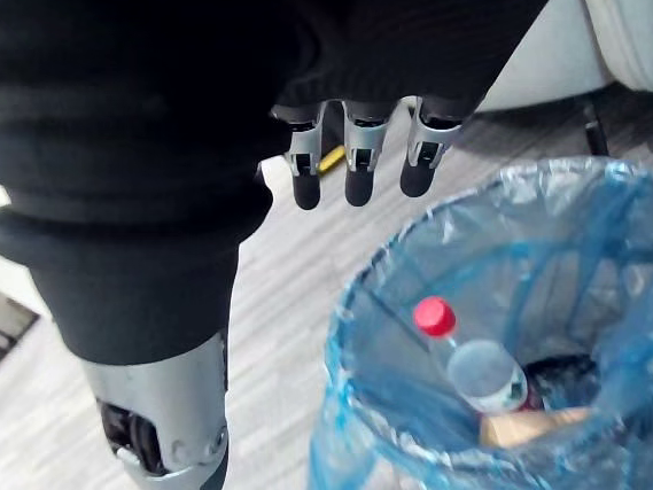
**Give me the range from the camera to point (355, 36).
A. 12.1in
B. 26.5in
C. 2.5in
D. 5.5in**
C

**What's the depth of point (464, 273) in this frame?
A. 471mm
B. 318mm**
B

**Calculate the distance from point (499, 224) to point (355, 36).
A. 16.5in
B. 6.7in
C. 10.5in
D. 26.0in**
C

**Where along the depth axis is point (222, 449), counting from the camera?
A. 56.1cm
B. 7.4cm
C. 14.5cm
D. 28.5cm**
B

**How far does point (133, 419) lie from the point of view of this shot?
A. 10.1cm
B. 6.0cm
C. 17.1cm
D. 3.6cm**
B

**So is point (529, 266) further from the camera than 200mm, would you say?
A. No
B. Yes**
B

